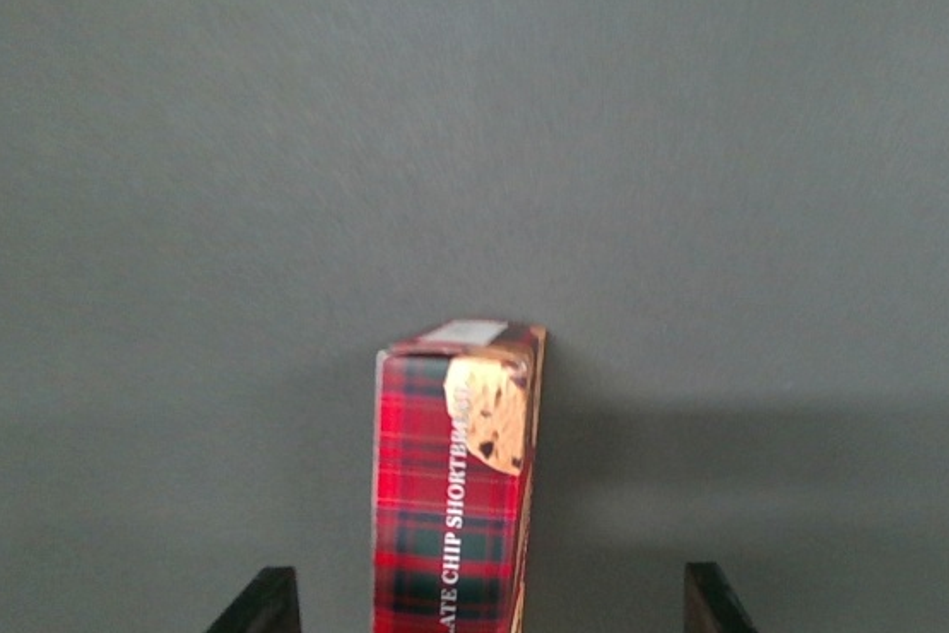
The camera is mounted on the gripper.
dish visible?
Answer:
no
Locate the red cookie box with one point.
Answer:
(448, 551)
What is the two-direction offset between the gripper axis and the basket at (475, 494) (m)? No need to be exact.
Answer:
not in the image
